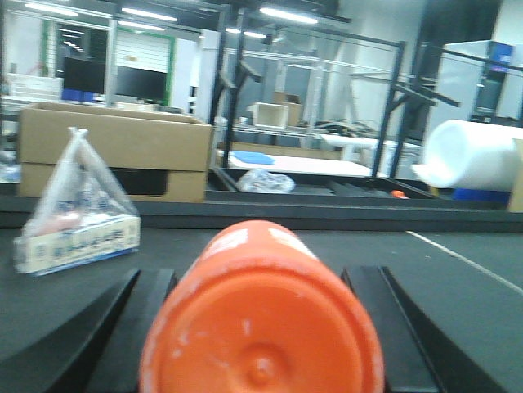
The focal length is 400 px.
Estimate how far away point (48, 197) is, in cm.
74.9
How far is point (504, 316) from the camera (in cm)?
85.0
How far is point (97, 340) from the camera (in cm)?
8.4
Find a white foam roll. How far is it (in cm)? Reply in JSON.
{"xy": [469, 155], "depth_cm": 179.5}
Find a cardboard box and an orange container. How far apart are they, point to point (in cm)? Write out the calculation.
Cardboard box: at (114, 152), depth ~ 97.1 cm
Orange container: at (262, 319), depth ~ 8.2 cm
Gap across the image ~ 34.1 cm
Depth gap = 97.1 - 8.2 = 88.9 cm
Distance = sqrt(gap across the image**2 + depth gap**2) = sqrt(34.1**2 + 88.9**2) = 95.2 cm
